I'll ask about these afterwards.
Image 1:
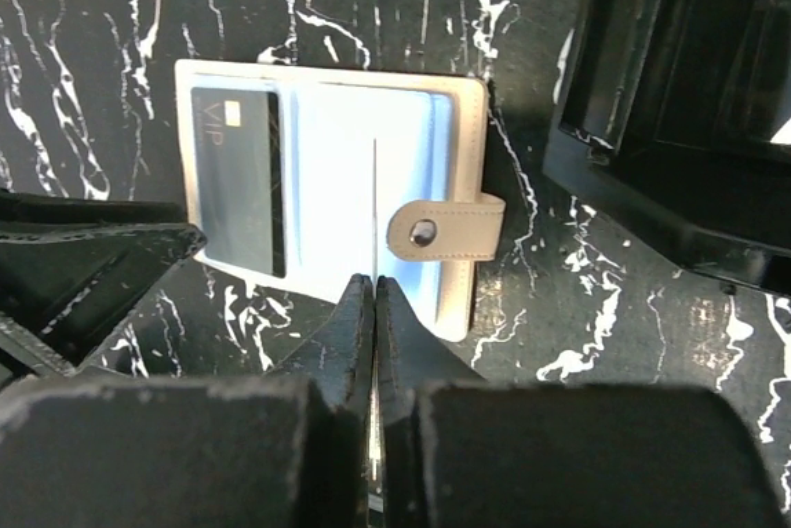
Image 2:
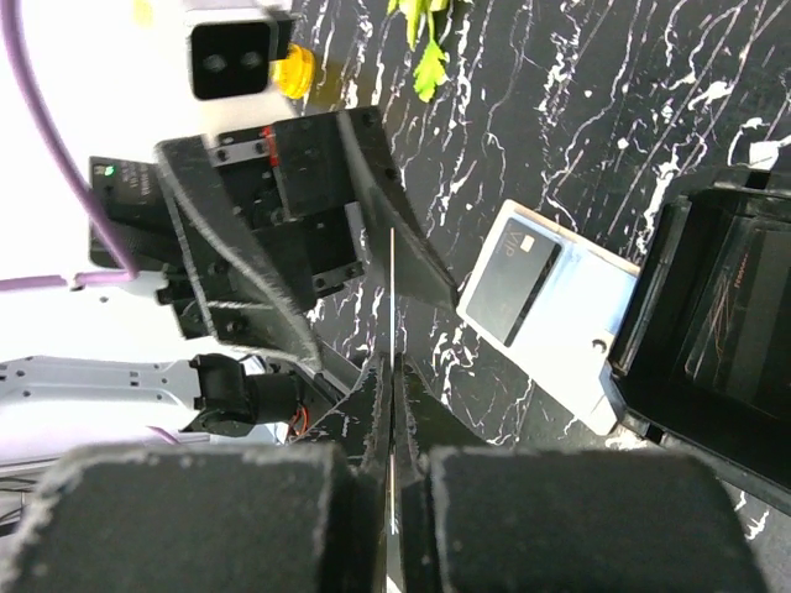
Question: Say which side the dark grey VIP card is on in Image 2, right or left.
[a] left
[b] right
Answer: b

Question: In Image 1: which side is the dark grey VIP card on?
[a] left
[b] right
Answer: a

